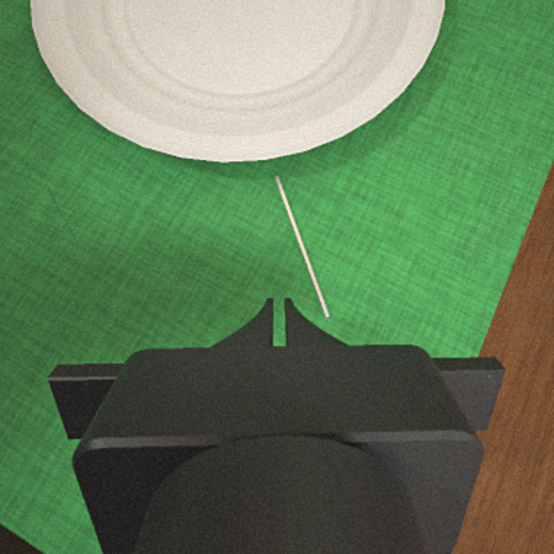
How far is the plate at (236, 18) laterally from where the fingertips are, in inches?
Left by 1.0 inches.
In the wrist camera, up or down from the end effector centerline, how far is the plate, in inches?
Up by 4.9 inches.
vertical gripper-frame offset to pixel (483, 74), in inches?
Up by 3.6 inches.
Compute the distance between the fingertips and the driver bit. Give it in inches.
2.0 inches.
how far till the fingertips are even with the plate
Give it in inches.
5.4 inches.
